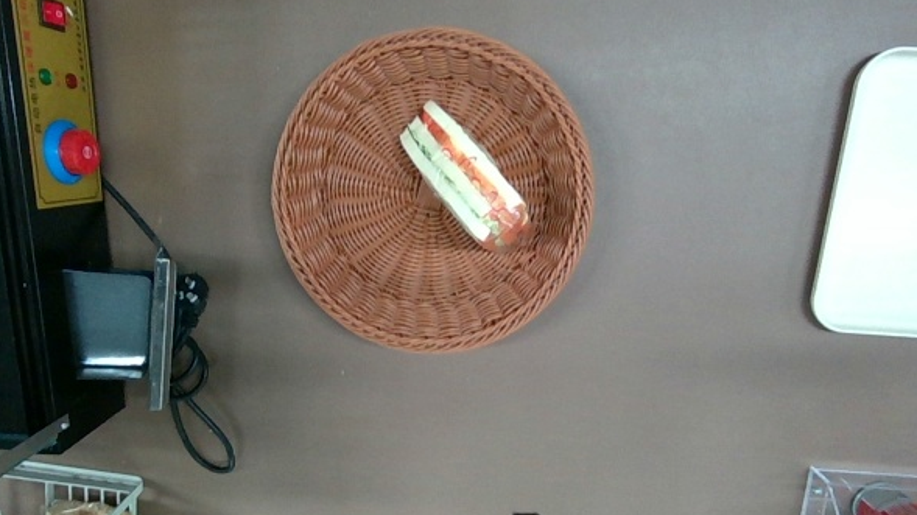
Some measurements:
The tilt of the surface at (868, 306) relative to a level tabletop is 1°.
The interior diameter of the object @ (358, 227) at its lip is 11 in.
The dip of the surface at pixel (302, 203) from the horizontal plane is 58°.
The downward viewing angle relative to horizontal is 80°.
